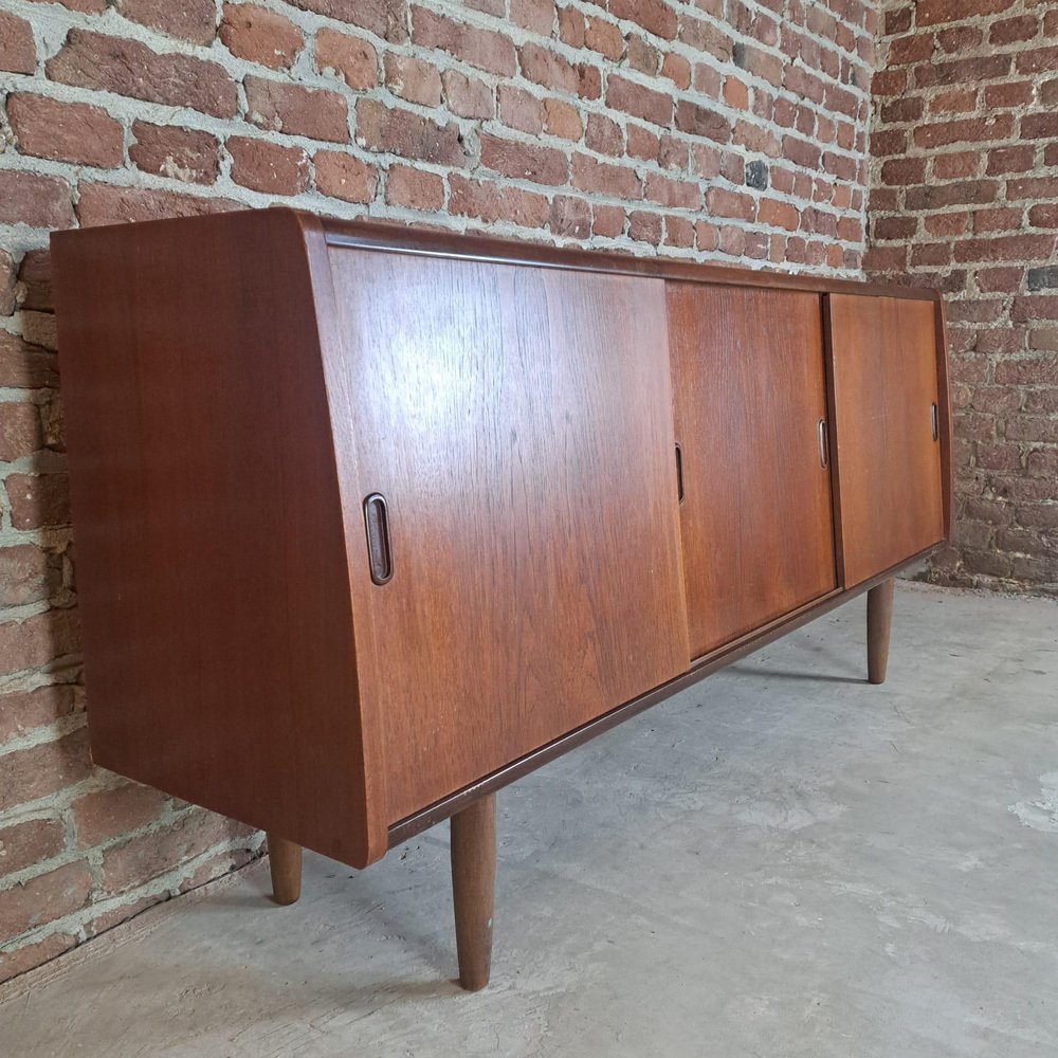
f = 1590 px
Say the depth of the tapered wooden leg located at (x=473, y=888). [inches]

62.7

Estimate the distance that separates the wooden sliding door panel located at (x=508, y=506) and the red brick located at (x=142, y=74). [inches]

23.1

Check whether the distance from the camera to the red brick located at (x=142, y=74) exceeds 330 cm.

No

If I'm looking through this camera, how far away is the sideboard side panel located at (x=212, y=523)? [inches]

57.4

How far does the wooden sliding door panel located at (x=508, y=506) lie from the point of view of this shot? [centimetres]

152.1

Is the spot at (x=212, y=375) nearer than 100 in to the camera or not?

Yes

